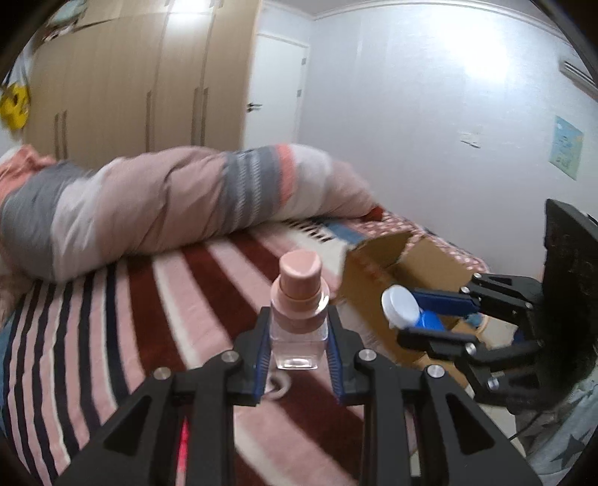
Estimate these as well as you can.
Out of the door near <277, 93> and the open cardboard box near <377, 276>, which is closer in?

The open cardboard box.

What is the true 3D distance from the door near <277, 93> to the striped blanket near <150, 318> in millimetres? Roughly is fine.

2910 mm.

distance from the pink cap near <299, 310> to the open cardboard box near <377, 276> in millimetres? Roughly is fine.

164 mm.

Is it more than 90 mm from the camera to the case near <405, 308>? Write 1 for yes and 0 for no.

1

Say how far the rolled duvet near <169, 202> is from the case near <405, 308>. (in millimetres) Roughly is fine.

505 mm.

